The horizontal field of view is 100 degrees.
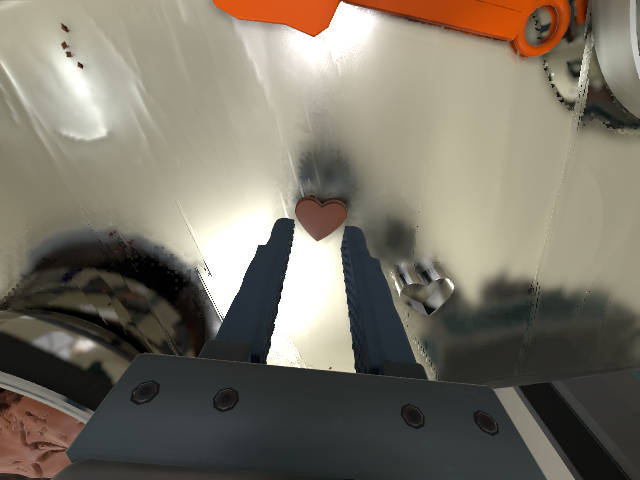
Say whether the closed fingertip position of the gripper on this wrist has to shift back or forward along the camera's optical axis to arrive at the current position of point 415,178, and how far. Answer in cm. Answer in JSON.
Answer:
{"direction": "forward", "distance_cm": 2.0}

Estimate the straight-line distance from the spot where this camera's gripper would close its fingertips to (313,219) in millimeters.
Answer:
28

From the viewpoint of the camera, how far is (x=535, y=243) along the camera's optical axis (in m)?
0.211

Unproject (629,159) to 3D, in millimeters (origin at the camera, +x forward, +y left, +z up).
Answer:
(182, -209, 54)

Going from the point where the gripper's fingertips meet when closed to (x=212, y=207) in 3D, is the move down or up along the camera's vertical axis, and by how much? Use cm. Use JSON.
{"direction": "up", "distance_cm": 2.0}

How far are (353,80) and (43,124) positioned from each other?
0.200 metres

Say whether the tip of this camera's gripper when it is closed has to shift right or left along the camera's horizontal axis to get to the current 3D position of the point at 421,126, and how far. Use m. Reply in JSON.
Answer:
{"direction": "right", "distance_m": 0.066}

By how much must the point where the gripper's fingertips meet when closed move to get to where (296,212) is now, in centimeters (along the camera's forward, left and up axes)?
(2.4, 1.6, 1.6)

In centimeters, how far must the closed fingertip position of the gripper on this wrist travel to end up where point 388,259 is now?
7.8

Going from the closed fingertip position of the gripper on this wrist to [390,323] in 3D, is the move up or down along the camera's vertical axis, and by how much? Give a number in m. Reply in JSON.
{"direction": "down", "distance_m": 0.032}

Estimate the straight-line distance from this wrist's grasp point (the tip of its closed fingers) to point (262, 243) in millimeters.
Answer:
62

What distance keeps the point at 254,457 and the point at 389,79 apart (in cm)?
18.4

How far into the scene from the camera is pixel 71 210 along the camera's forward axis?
7.89 inches

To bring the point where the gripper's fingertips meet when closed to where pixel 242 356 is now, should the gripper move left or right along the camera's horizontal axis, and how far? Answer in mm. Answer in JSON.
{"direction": "left", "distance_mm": 19}

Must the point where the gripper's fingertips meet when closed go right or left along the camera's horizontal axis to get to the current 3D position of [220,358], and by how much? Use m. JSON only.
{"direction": "left", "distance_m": 0.024}

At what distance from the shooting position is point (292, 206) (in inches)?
7.79

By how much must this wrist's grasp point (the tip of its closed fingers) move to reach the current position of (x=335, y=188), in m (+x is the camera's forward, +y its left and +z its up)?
(0.024, -0.012, 0.033)

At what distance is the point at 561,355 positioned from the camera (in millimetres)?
266

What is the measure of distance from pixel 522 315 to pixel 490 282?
0.053m

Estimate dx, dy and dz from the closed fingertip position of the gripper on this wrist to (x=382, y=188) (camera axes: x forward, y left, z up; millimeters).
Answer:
(23, -46, 33)
